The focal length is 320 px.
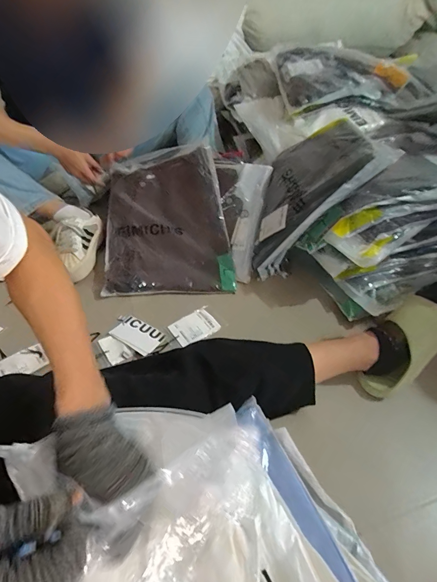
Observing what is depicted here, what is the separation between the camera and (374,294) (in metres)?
0.775

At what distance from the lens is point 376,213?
27.02 inches

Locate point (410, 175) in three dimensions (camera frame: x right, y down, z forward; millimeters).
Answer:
(420, -252, 697)

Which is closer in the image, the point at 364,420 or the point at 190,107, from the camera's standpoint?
the point at 364,420

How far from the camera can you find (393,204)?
677 millimetres

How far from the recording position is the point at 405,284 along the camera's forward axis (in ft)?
2.623

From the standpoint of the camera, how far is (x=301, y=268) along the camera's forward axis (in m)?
0.864

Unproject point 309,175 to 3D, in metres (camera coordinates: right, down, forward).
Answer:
(0.226, -0.285, 0.792)

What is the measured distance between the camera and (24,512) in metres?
0.210

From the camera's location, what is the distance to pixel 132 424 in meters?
0.363

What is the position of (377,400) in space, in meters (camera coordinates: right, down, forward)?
(0.308, 0.212, 0.621)

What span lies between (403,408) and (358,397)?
7.9 centimetres

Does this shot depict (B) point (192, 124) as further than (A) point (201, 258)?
Yes

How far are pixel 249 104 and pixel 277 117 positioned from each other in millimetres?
120

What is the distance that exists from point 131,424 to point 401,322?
0.524 meters

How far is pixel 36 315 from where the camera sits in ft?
1.112

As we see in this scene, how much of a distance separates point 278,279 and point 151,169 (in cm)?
53.3

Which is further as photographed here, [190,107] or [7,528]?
[190,107]

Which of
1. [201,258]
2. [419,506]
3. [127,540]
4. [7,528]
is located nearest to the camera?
[7,528]

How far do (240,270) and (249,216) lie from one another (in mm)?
165

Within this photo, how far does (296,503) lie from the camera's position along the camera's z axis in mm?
400

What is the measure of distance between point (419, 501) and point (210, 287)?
55.7 centimetres

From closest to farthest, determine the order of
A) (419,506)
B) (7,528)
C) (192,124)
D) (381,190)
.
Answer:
(7,528) < (419,506) < (381,190) < (192,124)
